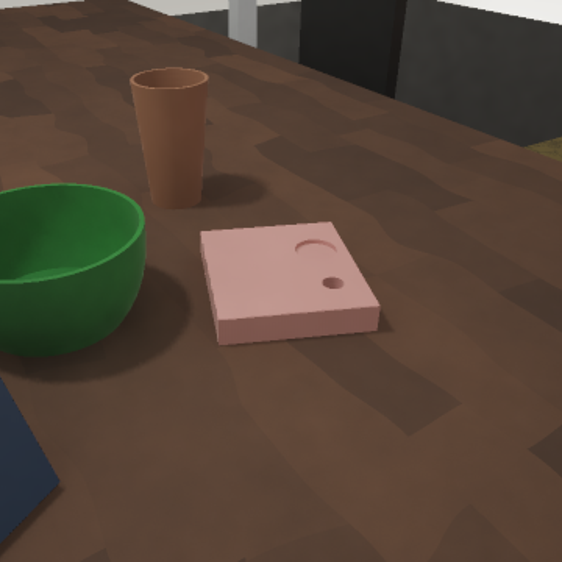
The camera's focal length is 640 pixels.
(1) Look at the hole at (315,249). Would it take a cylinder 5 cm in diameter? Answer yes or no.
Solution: no
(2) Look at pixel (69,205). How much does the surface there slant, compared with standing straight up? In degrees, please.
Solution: 3 degrees
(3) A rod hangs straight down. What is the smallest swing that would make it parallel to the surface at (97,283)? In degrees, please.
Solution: 2 degrees
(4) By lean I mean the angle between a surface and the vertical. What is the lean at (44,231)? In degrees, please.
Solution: 13 degrees
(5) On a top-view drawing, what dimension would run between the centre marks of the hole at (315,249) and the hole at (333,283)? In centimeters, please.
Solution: 5 cm
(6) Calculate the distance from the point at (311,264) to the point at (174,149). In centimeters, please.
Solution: 17 cm
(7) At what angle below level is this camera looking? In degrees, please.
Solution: 33 degrees
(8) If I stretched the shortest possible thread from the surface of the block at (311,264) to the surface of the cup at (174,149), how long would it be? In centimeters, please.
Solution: 8 cm
